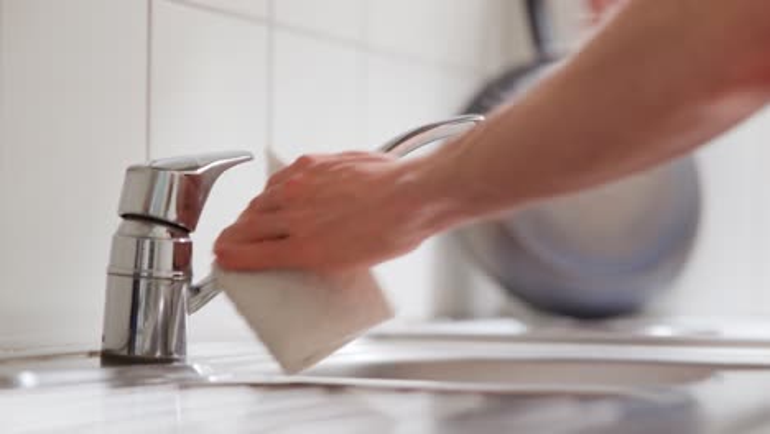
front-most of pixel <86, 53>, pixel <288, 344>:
Pixel <288, 344>
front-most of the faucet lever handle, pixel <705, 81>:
Pixel <705, 81>
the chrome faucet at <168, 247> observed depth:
1.3 m
